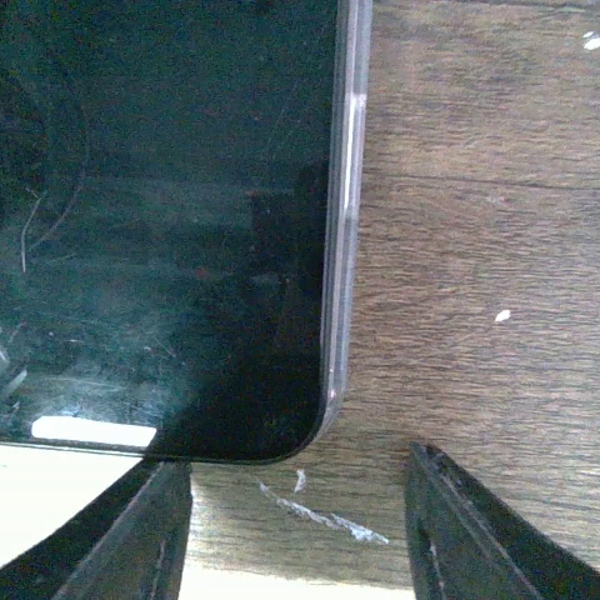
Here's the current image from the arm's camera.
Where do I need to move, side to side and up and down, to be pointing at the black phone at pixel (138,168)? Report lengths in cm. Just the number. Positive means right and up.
[-2.5, 5.8]

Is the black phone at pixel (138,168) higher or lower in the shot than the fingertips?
higher

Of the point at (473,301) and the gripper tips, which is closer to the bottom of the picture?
the gripper tips

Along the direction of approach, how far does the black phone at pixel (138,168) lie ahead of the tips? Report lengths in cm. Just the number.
0.6

